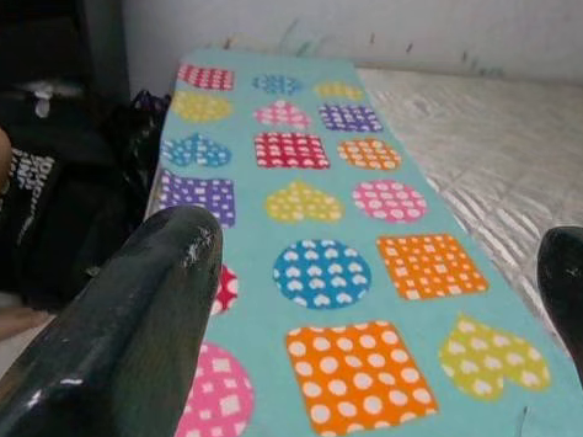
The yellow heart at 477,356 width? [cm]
12.3
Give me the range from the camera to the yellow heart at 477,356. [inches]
23.0
